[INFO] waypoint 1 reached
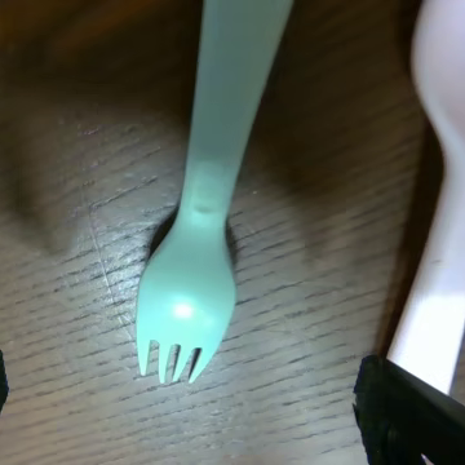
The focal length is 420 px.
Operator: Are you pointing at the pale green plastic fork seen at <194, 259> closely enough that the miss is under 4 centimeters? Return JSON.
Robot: {"estimate": true}
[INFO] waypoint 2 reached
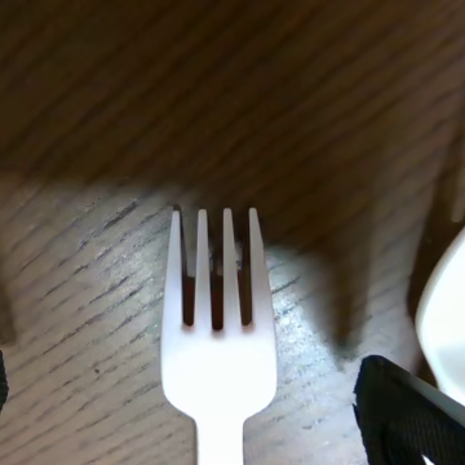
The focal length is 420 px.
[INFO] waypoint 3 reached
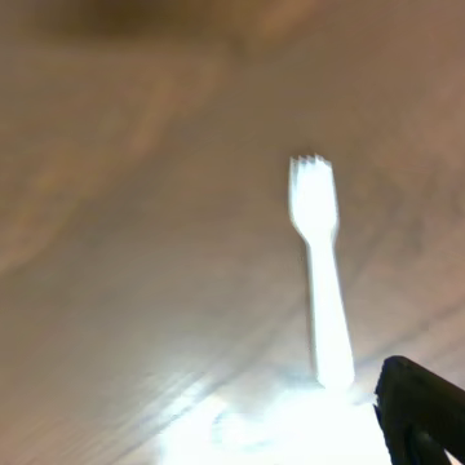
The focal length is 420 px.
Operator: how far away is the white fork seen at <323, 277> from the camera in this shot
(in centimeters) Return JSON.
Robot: {"estimate_cm": 29.2}
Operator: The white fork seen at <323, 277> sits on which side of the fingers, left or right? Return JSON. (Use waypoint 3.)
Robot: {"estimate": "right"}
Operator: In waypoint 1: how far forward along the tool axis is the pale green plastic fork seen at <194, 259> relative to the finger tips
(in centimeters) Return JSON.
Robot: {"estimate_cm": 2.2}
